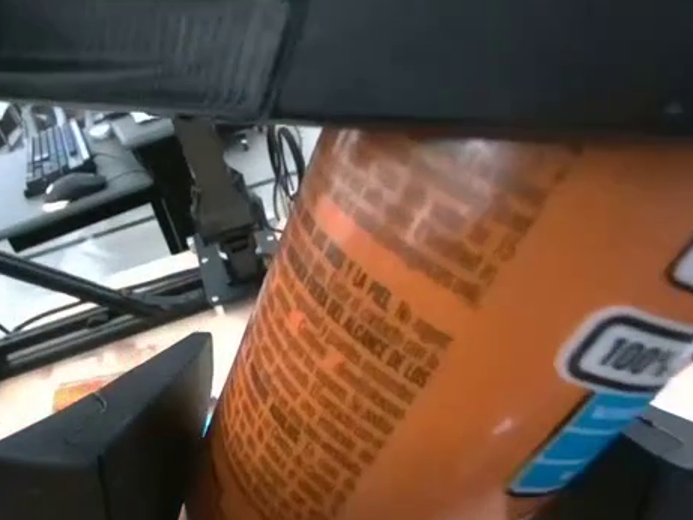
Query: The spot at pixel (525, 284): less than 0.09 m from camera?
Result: Yes.
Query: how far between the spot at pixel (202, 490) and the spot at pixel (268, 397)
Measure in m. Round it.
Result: 0.03 m.
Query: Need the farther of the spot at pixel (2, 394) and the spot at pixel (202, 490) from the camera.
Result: The spot at pixel (2, 394).
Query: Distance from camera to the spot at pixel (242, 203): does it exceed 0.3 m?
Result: Yes.
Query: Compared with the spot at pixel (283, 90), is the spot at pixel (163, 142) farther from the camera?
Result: Yes.
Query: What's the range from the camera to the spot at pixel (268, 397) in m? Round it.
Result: 0.06 m.
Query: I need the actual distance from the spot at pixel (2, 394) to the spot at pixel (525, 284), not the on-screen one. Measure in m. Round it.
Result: 0.73 m.
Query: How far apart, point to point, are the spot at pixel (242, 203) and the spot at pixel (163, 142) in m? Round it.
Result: 0.44 m.
